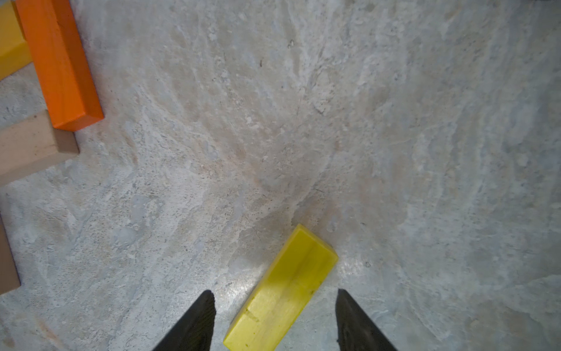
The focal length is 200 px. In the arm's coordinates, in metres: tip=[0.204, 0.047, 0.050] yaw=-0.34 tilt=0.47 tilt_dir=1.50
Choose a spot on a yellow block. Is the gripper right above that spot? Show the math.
Yellow block: at (306, 259)
Spot straight below the gripper: (279, 271)
Error right in the image ≈ 0.017 m
Error up in the image ≈ 0.008 m
Image right, in the arm's axes = (cos(yaw), sin(yaw)) = (cos(-0.34), sin(-0.34)) = (0.943, -0.333)
Image up, in the arm's axes = (-sin(yaw), cos(yaw)) = (0.333, 0.943)
Move = error right × image right + error up × image up = 0.017 × (0.943, -0.333) + 0.008 × (0.333, 0.943) = (0.019, 0.002) m
Goal = tip + move = (0.204, 0.047) + (0.019, 0.002) = (0.223, 0.049) m
Distance to move = √(0.019² + 0.002²) = 0.019 m
Lined up (within 0.02 m)? 0.019 < 0.02, so yes
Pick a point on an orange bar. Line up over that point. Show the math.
Orange bar: at (47, 17)
Spot straight below the gripper: (279, 271)
Error right in the image ≈ -0.161 m
Error up in the image ≈ 0.157 m
Image right, in the arm's axes = (cos(yaw), sin(yaw)) = (cos(-0.34), sin(-0.34)) = (0.943, -0.333)
Image up, in the arm's axes = (-sin(yaw), cos(yaw)) = (0.333, 0.943)
Move = error right × image right + error up × image up = -0.161 × (0.943, -0.333) + 0.157 × (0.333, 0.943) = (-0.100, 0.202) m
Goal = tip + move = (0.204, 0.047) + (-0.100, 0.202) = (0.104, 0.249) m
Distance to move = √((-0.100)² + 0.202²) = 0.225 m
Lined up to begin with (within 0.02 m)? 0.225 ≥ 0.02, so no
